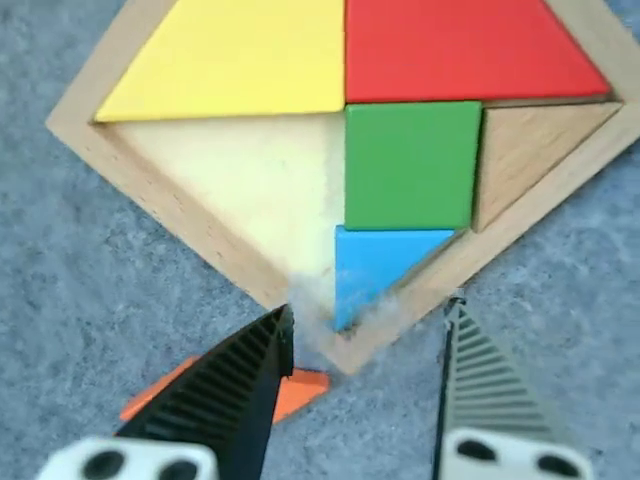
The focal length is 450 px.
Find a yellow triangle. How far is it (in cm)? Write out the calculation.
Location: (221, 57)
Edges: (133, 61), (343, 52)
Size in the image = √((343 − 133)² + (61 − 52)²) = 210 px
Actual size ≈ 5.4 cm
Distance = focal length × actual size ÷ size in the image = 450 × 5.4 ÷ 210 = 11.6 cm
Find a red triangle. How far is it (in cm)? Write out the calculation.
Location: (414, 50)
Edges: (346, 51), (582, 51)
Size in the image = 582 − 346 = 236 px
Actual size ≈ 5.7 cm
Distance = focal length × actual size ÷ size in the image = 450 × 5.7 ÷ 236 = 10.9 cm
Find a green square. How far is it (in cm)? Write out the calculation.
Location: (410, 172)
Edges: (346, 166), (474, 166)
Size in the image = 474 − 346 = 128 px
Actual size ≈ 3.4 cm
Distance = focal length × actual size ÷ size in the image = 450 × 3.4 ÷ 128 = 12.0 cm
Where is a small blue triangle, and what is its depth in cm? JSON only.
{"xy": [374, 259], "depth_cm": 13.4}
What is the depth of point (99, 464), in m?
0.073
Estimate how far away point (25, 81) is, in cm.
12.9
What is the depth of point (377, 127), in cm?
11.9
